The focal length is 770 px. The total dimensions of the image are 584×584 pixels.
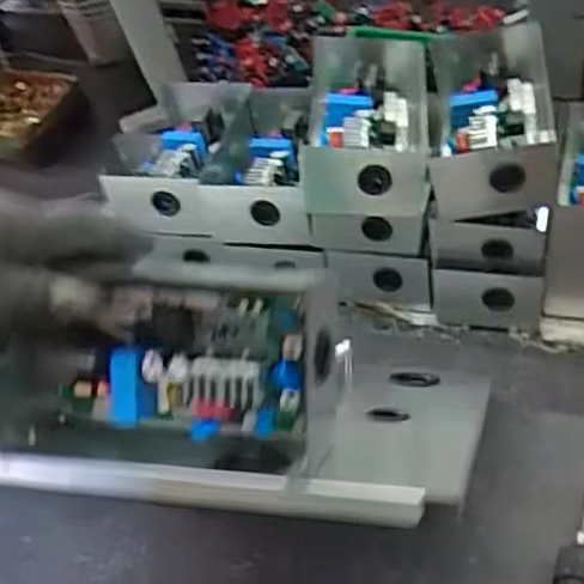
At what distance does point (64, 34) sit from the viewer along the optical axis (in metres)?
1.765

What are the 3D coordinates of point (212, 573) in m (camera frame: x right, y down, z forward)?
(-0.063, 0.223, 0.606)

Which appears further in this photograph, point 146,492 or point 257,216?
point 257,216

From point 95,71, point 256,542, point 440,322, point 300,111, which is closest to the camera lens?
point 256,542

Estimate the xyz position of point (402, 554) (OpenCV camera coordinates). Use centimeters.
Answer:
(8.5, 20.4, 57.8)

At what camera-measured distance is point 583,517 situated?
55.3cm

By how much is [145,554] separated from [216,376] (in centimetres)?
26.9

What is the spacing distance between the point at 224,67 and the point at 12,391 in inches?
35.41

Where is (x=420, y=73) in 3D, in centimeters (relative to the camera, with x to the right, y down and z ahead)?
(13.2, -22.0, 79.2)

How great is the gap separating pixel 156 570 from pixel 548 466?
0.334 metres

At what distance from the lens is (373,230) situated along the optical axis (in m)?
0.724

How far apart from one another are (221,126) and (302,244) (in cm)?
22.3

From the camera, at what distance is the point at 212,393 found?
0.441 m

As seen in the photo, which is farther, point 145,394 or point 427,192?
point 427,192

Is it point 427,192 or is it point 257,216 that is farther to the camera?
point 257,216

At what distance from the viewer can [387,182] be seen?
0.669 meters

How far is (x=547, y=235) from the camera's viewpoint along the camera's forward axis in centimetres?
68.2

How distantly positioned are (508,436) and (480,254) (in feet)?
0.561

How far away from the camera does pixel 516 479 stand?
621 millimetres

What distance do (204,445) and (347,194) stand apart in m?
0.297

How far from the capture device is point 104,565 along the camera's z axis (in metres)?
0.633

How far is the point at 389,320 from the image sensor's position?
0.783 metres

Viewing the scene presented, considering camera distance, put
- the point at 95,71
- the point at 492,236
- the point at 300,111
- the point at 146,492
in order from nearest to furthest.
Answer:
the point at 146,492 < the point at 492,236 < the point at 300,111 < the point at 95,71
